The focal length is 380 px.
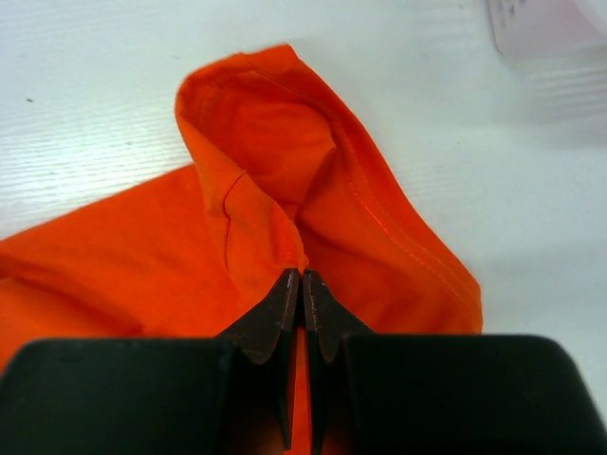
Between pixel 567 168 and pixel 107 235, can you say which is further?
pixel 567 168

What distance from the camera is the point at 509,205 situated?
0.788ft

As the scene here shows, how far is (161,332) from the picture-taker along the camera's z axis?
0.22 metres

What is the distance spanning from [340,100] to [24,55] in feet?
0.62

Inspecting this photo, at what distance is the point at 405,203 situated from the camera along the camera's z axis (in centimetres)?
22.3

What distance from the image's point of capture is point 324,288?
0.12 meters

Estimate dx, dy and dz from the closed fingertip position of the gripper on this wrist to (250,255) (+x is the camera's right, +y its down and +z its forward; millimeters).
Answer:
(-24, -6, 35)

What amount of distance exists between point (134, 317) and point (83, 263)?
4.2 centimetres

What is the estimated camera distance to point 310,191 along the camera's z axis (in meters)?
0.21

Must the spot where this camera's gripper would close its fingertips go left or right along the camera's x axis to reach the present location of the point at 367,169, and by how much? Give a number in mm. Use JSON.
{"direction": "right", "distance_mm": 40}

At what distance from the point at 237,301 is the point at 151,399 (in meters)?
0.19

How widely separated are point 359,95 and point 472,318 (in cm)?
14.8

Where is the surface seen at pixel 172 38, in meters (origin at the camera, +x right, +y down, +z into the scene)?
(-0.078, -0.114, 0.224)

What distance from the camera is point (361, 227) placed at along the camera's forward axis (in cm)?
21.6

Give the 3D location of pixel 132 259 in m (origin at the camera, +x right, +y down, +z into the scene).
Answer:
(-0.098, 0.019, 0.217)

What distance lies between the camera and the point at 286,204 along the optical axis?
0.21 meters

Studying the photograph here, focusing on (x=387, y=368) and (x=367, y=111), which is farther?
(x=367, y=111)

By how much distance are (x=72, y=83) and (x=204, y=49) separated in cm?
8.1

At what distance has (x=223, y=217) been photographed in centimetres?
18.9

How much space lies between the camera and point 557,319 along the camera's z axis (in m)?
0.24

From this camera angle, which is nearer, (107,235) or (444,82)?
(107,235)

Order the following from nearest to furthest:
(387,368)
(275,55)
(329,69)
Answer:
(387,368)
(275,55)
(329,69)

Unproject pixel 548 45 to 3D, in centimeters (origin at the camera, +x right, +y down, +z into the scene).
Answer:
(14.1, -10.2, 21.0)

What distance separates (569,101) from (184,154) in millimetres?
251

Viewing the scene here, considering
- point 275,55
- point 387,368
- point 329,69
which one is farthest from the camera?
point 329,69

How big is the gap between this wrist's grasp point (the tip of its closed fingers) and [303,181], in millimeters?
75

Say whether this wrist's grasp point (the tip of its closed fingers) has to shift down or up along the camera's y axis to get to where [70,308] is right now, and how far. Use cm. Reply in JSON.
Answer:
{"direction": "down", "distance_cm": 2.6}
